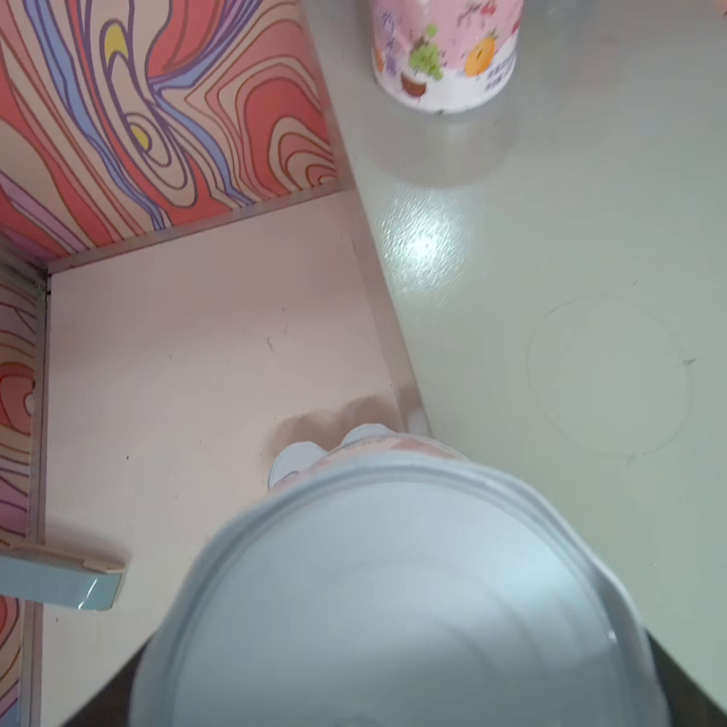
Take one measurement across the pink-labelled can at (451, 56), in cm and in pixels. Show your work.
Physical size: about 6.9 cm
Edge pixels: (372, 56), (515, 56)
Apparent size = 515 - 372 = 143 px
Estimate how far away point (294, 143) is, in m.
0.59
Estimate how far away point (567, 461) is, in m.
0.15
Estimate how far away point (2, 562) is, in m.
0.43
